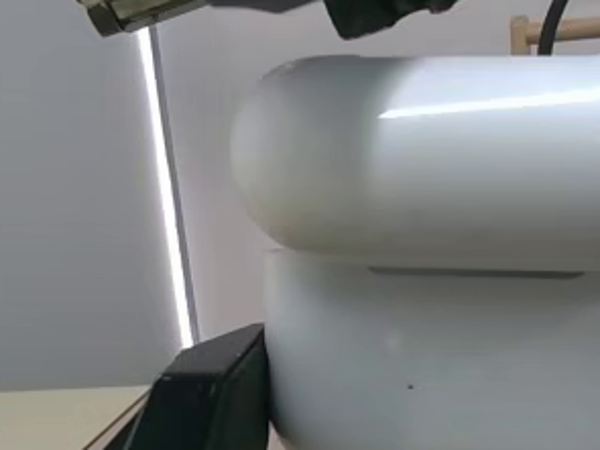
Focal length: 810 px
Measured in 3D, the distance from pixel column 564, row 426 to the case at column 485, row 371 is 1 cm.
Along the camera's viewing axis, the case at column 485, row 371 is 9 cm out.
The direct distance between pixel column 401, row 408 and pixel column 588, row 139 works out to 4 cm.
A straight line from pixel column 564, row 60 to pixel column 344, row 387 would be 4 cm long.
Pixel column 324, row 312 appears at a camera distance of 9 cm.
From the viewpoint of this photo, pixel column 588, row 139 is 7 cm away.
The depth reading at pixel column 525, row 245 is 8 cm.
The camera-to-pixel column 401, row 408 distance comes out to 9 cm.
